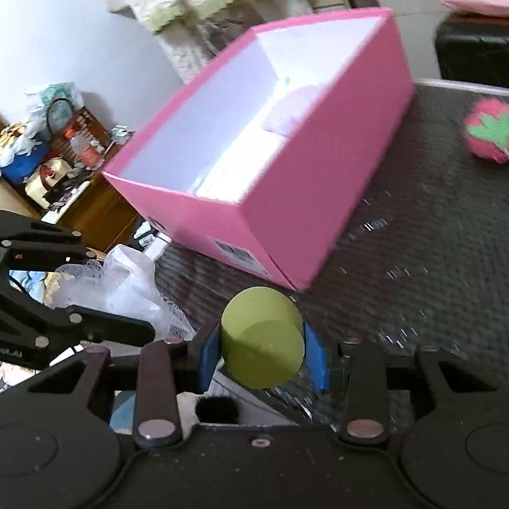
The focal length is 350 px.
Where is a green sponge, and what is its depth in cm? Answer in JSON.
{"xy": [262, 339], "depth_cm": 13.0}
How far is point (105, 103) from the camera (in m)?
1.355
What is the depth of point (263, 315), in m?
0.132
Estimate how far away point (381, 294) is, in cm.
24.7
